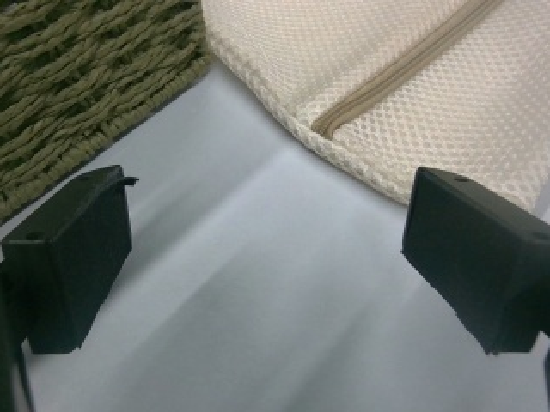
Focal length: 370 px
By my estimate, pixel x=50, y=131 is 0.13 m from the camera.
Pixel x=186, y=275 appears at a camera distance of 0.12 m.
The nearer to the camera, of pixel x=354, y=19 and pixel x=188, y=151, is pixel x=188, y=151.
Taking pixel x=451, y=277 as the reference, pixel x=188, y=248 is farther away by 0.04 m.
From pixel x=188, y=151 to pixel x=188, y=248 it is 0.04 m.
As the crow flies, pixel x=50, y=131 to pixel x=186, y=275 is 0.07 m.
As the crow flies, pixel x=354, y=19 to pixel x=451, y=277 is 0.15 m.
The camera is separated from pixel x=401, y=224 by 0.14 m.
